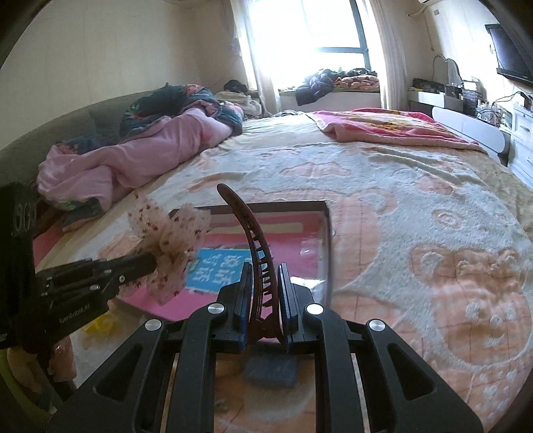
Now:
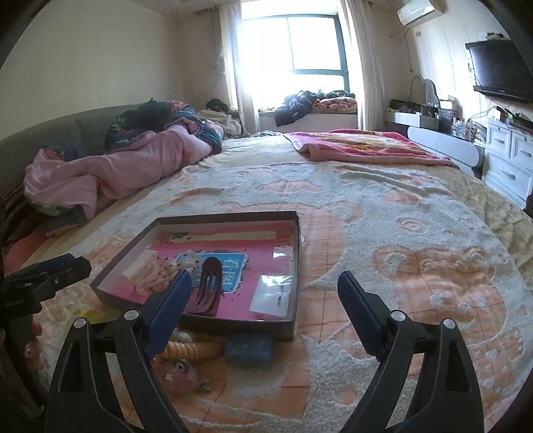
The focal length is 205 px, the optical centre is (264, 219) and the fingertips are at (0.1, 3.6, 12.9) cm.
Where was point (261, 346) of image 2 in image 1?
[284, 365]
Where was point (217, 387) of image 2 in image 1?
[234, 407]
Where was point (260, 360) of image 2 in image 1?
[281, 381]
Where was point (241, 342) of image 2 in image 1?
[262, 359]
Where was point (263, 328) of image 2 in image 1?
[288, 347]
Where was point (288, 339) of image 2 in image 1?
[315, 356]
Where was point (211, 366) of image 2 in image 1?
[229, 384]
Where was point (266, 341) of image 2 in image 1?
[291, 361]
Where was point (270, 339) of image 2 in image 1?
[295, 359]
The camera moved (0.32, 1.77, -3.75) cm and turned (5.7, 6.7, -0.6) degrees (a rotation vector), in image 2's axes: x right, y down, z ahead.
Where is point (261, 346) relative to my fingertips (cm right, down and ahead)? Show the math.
In image 1: (284, 365)
Lens distortion: too large to triangulate
Depth ≈ 15.6 cm
Right of the camera ≈ -0.2 cm
Down from the camera ≈ 11.3 cm
Offset = (right, down, depth) − fingertips = (-0.2, 11.3, 15.6) − (0.1, 3.6, 12.9) = (-0.3, 7.7, 2.7) cm
Would the fingertips close on that exact spot? no
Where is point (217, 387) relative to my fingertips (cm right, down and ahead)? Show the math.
In image 1: (234, 407)
Lens distortion: too large to triangulate
Depth ≈ 13.4 cm
Right of the camera ≈ -4.2 cm
Down from the camera ≈ 15.2 cm
Offset = (right, down, depth) − fingertips = (-4.2, 15.2, 13.4) − (0.1, 3.6, 12.9) = (-4.3, 11.6, 0.5) cm
Would the fingertips close on that exact spot? no
